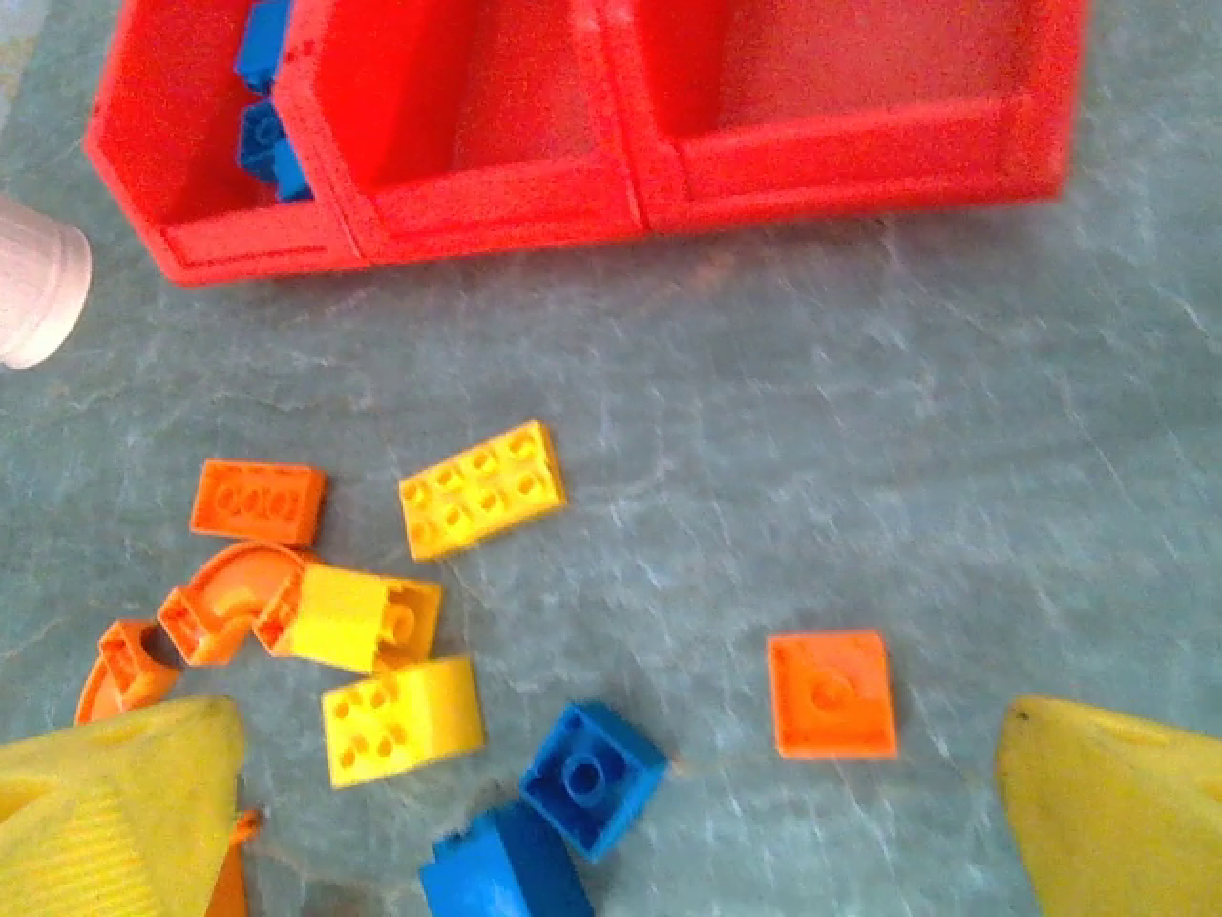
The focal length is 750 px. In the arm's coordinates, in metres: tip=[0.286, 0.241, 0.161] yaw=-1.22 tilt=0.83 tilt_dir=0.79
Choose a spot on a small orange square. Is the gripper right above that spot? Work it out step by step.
Small orange square: pixel (833, 711)
Going straight down, the gripper lands at: (820, 696)
Offset right in the picture ≈ 0.003 m
Offset up in the picture ≈ -0.004 m
Picture right, in the arm's axes = (cos(yaw), sin(yaw)) = (cos(-1.22), sin(-1.22)) = (0.344, -0.939)
Picture up, in the arm's axes = (-sin(yaw), cos(yaw)) = (0.939, 0.344)
Move = offset right * picture right + offset up * picture up = 0.003 * (0.344, -0.939) + (-0.004) * (0.939, 0.344) = (-0.003, -0.004) m
Target = tip + move = (0.286, 0.241) + (-0.003, -0.004) = (0.283, 0.237) m
Distance to move = sqrt((-0.003)^2 + (-0.004)^2) = 0.005 m
Lined up (within 0.02 m)? 0.005 < 0.02, so yes
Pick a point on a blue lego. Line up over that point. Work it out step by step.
Blue lego: pixel (596, 772)
Going straight down, the gripper lands at: (820, 696)
Offset right in the picture ≈ -0.069 m
Offset up in the picture ≈ -0.024 m
Picture right, in the arm's axes = (cos(yaw), sin(yaw)) = (cos(-1.22), sin(-1.22)) = (0.344, -0.939)
Picture up, in the arm's axes = (-sin(yaw), cos(yaw)) = (0.939, 0.344)
Move = offset right * picture right + offset up * picture up = -0.069 * (0.344, -0.939) + (-0.024) * (0.939, 0.344) = (-0.046, 0.057) m
Target = tip + move = (0.286, 0.241) + (-0.046, 0.057) = (0.240, 0.298) m
Distance to move = sqrt((-0.046)^2 + 0.057^2) = 0.073 m
Lined up already (within 0.02 m)? 0.073 >= 0.02, so no
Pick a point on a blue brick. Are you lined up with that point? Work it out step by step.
Blue brick: pixel (256, 65)
Going straight down, the gripper lands at: (820, 696)
Offset right in the picture ≈ -0.234 m
Offset up in the picture ≈ 0.278 m
Picture right, in the arm's axes = (cos(yaw), sin(yaw)) = (cos(-1.22), sin(-1.22)) = (0.344, -0.939)
Picture up, in the arm's axes = (-sin(yaw), cos(yaw)) = (0.939, 0.344)
Move = offset right * picture right + offset up * picture up = -0.234 * (0.344, -0.939) + 0.278 * (0.939, 0.344) = (0.181, 0.315) m
Target = tip + move = (0.286, 0.241) + (0.181, 0.315) = (0.467, 0.556) m
Distance to move = sqrt(0.181^2 + 0.315^2) = 0.363 m
Lined up (within 0.02 m)? 0.363 >= 0.02, so no
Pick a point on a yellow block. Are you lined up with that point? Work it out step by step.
Yellow block: pixel (401, 721)
Going straight down, the gripper lands at: (820, 696)
Offset right in the picture ≈ -0.139 m
Offset up in the picture ≈ -0.010 m
Picture right, in the arm's axes = (cos(yaw), sin(yaw)) = (cos(-1.22), sin(-1.22)) = (0.344, -0.939)
Picture up, in the arm's axes = (-sin(yaw), cos(yaw)) = (0.939, 0.344)
Move = offset right * picture right + offset up * picture up = -0.139 * (0.344, -0.939) + (-0.010) * (0.939, 0.344) = (-0.057, 0.127) m
Target = tip + move = (0.286, 0.241) + (-0.057, 0.127) = (0.229, 0.368) m
Distance to move = sqrt((-0.057)^2 + 0.127^2) = 0.139 m
Lined up (within 0.02 m)? 0.139 >= 0.02, so no
